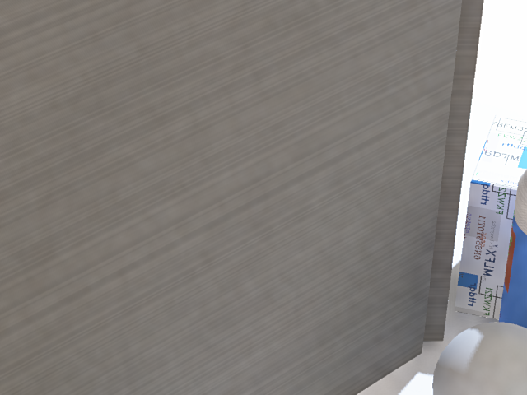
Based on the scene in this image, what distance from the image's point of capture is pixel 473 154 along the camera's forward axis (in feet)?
3.60

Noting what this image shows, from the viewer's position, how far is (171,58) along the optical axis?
726 mm

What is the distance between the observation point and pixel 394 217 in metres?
0.88

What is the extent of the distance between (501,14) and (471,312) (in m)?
0.31

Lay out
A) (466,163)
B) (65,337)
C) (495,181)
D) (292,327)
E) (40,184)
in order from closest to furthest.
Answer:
1. (40,184)
2. (65,337)
3. (292,327)
4. (495,181)
5. (466,163)

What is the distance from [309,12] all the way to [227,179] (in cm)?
7.1

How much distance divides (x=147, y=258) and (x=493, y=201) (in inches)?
9.05

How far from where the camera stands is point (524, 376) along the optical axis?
0.86 m

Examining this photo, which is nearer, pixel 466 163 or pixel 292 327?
pixel 292 327

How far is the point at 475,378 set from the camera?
0.86 m

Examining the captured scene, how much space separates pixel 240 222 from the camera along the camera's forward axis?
0.80m

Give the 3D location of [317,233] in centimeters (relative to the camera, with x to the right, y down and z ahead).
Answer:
(2.2, 1.5, 84.3)

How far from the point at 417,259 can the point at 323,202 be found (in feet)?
0.30

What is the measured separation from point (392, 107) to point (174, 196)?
0.12m

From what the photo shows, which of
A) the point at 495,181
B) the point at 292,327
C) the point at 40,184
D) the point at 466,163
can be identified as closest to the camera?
the point at 40,184

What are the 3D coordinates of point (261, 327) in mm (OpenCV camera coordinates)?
(-1, 54, 842)

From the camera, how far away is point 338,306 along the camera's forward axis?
87.9 centimetres

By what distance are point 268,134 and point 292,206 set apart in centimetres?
4.4

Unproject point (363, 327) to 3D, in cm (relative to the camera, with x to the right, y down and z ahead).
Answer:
(4.4, 5.8, 90.2)

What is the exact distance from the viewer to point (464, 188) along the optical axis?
3.508 ft

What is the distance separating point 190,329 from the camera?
806 millimetres

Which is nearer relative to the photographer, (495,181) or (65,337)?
(65,337)
